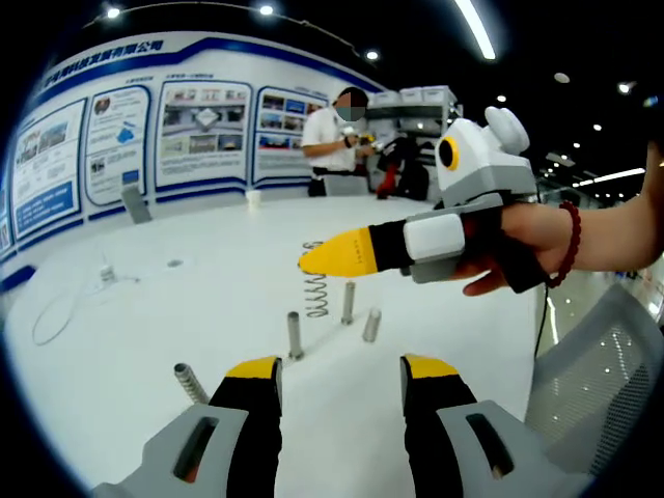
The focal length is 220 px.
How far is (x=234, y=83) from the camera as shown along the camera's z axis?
1508mm

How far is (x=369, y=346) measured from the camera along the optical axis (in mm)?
239

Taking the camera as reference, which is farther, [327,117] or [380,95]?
[380,95]

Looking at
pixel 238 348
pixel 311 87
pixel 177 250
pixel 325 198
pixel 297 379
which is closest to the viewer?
pixel 297 379

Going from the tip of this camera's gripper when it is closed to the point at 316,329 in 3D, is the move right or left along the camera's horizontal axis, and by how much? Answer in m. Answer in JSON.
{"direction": "left", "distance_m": 0.029}

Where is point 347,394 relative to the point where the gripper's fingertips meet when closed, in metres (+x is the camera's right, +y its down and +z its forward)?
(0.006, 0.072, 0.059)

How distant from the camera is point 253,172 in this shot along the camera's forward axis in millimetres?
2083

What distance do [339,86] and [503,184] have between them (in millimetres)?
3161

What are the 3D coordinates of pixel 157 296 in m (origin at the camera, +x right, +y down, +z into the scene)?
(-0.301, 0.070, 0.272)

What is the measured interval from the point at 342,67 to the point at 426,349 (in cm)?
336.5

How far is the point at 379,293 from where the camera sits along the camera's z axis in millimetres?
349

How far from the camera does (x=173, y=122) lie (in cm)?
128.5

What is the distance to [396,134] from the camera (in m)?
2.326

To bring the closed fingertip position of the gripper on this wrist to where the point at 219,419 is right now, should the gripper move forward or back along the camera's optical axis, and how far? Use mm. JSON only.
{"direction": "back", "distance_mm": 64}

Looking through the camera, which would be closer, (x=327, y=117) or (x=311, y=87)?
(x=327, y=117)

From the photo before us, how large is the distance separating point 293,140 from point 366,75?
5.816 ft

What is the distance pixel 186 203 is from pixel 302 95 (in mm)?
1758

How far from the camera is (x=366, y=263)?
4.65 inches

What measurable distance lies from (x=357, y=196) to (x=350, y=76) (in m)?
2.289

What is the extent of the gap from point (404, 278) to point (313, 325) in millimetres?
210

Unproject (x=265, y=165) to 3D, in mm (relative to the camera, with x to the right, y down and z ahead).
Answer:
(-774, -954, 2137)

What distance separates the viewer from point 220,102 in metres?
1.511

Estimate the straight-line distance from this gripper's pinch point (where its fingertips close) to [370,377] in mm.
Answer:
108

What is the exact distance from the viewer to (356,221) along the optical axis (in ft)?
2.623

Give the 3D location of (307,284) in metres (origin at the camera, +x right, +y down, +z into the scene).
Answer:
(-0.049, 0.050, 0.362)

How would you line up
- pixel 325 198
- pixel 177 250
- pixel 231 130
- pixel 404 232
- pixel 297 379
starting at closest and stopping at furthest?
pixel 404 232
pixel 297 379
pixel 177 250
pixel 325 198
pixel 231 130

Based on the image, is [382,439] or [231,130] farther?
[231,130]
